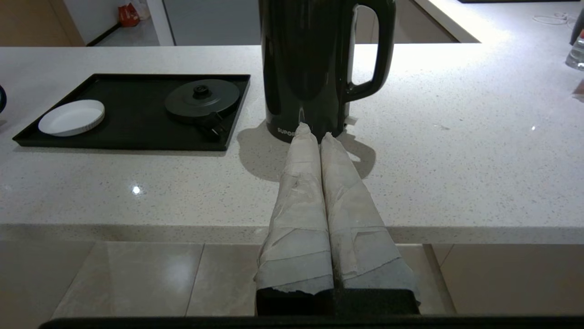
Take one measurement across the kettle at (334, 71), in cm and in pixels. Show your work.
True size ~ 17.5 cm
Edges: (263, 71), (389, 71)
Size in pixels = 389 - 263 = 126 px
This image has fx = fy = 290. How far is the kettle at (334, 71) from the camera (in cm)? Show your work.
Distance from the camera = focal length * true size / size in pixels = 290 * 17.5 / 126 = 40.3 cm
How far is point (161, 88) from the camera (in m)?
0.608
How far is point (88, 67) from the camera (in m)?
0.702
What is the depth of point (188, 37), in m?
1.816
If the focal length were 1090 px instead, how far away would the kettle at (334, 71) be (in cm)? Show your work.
Distance from the camera = focal length * true size / size in pixels = 1090 * 17.5 / 126 = 151.4 cm
